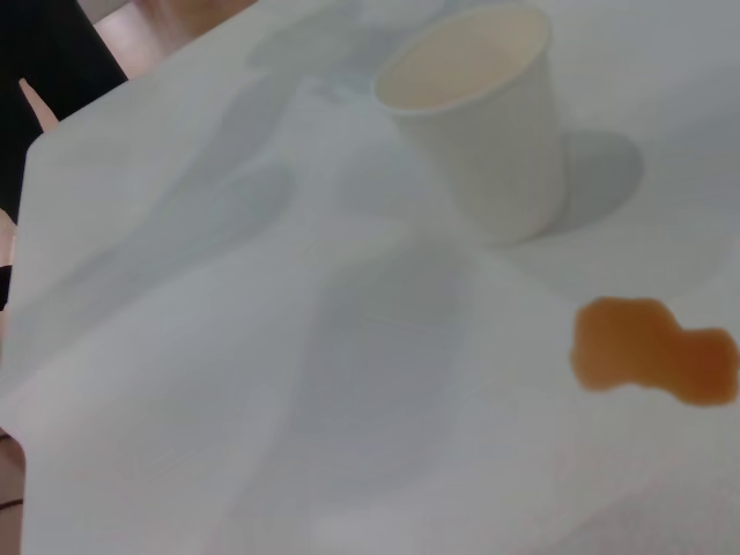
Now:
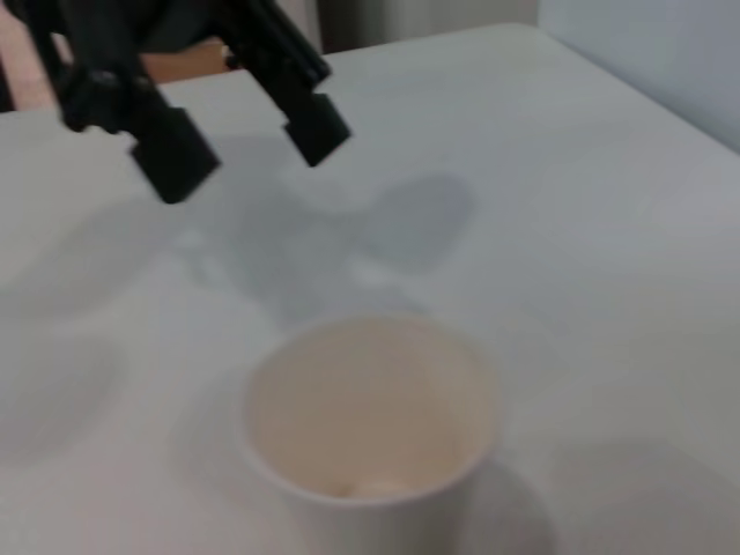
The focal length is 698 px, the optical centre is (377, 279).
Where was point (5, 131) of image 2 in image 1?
[154, 75]
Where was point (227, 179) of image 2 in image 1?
[328, 41]
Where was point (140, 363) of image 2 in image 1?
[303, 169]
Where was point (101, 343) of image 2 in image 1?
[272, 168]
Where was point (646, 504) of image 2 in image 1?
[707, 114]
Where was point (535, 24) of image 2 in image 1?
out of view
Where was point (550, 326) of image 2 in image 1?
[614, 34]
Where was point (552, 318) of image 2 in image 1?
[615, 29]
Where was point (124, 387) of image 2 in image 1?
[297, 185]
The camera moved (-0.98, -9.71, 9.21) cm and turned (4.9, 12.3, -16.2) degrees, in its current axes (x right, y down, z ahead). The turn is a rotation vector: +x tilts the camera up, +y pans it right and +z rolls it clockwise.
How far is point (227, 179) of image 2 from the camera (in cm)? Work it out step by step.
In image 1: (328, 41)
Lens distortion: small
With the camera's turn undone = (328, 41) rotated by (-4.9, -12.3, 16.2) degrees = (240, 74)
Shift in y = 74 - 179 = -105 px
Pixels from centre = 74 - 279 = -205 px
Depth = (focal length × move down - pixels from centre × move ahead) / shift = (698 × (-9.71) - (-205) × 9.21) / (-105) = (-6777.58 - (-1888.05)) / (-105) = -4889.53 / (-105) = 46.6 cm
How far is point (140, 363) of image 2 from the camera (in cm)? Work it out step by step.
In image 1: (303, 169)
Lens distortion: small
With the camera's turn undone = (303, 169) rotated by (-4.9, -12.3, 16.2) degrees = (176, 187)
Shift in y = 187 - 363 = -176 px
Pixels from centre = 187 - 279 = -92 px
Depth = (focal length × move down - pixels from centre × move ahead) / shift = (698 × (-9.71) - (-92) × 9.21) / (-176) = (-6777.58 - (-847.32)) / (-176) = -5930.26 / (-176) = 33.7 cm
